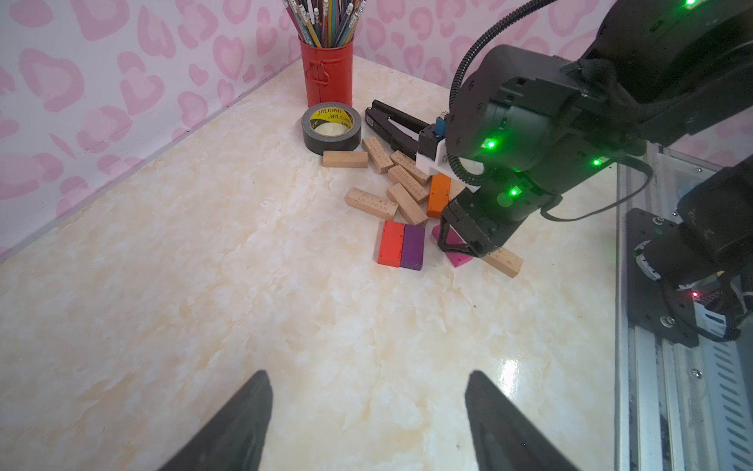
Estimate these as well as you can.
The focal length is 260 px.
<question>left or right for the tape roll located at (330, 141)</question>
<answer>Aligning the TCP with the tape roll located at (330, 141) requires a shift to the left.</answer>
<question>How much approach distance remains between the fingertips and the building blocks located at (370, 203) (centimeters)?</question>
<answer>The building blocks located at (370, 203) lies ahead of the gripper tips, along the gripper axis, by 31.0 centimeters.</answer>
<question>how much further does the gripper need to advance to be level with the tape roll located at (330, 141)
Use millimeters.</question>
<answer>In the pointing direction, the distance still to close between the jaws and the tape roll located at (330, 141) is 390 millimeters.</answer>
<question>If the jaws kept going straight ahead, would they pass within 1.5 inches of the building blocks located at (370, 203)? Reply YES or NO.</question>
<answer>NO</answer>
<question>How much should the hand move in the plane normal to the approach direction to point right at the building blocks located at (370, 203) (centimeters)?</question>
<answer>The alignment correction needed for the building blocks located at (370, 203) in gripper coordinates is 0.3 centimeters to the right and 5.3 centimeters down.</answer>
